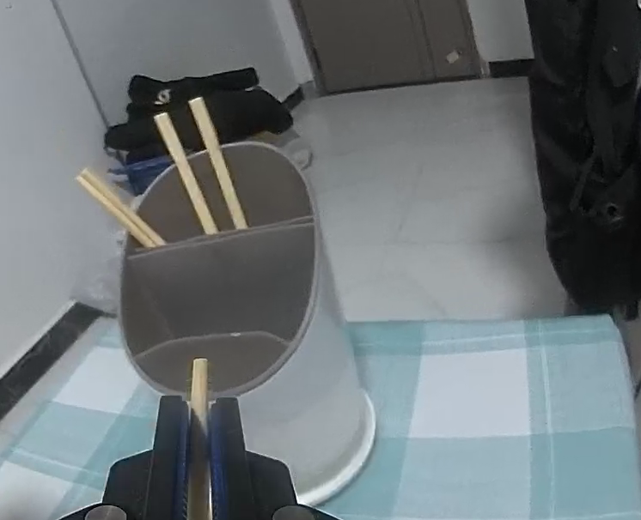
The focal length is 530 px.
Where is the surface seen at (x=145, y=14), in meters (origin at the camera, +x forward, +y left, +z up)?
(1.566, 0.546, 0.834)

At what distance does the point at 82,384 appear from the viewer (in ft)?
1.348

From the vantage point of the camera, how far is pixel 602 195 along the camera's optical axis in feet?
1.448

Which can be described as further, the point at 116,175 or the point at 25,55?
the point at 116,175

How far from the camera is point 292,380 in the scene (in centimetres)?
23.1

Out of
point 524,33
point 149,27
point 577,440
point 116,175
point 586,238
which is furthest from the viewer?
point 524,33

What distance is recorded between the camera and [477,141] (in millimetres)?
1742

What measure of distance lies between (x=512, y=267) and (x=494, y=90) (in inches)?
51.95

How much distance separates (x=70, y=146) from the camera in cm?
126.7

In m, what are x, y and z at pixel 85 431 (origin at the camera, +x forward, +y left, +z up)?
(0.362, 0.176, -0.133)

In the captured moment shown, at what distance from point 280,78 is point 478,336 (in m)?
2.322

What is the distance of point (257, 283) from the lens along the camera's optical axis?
26.9 cm

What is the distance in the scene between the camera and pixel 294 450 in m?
0.251

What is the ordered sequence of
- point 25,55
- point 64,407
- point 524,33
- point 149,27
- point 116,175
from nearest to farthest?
point 64,407, point 25,55, point 116,175, point 149,27, point 524,33

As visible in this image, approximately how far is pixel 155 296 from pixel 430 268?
3.198 ft

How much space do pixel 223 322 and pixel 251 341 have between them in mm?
49

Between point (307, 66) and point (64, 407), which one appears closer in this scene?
point (64, 407)

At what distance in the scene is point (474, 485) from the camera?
0.876 feet

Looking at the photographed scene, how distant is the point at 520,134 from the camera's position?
67.07 inches

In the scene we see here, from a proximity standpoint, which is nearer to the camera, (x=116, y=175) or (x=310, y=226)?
(x=310, y=226)

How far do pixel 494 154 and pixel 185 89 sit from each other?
38.36 inches

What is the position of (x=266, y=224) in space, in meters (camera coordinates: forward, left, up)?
(0.282, 0.028, 0.019)

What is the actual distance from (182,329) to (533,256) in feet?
3.339
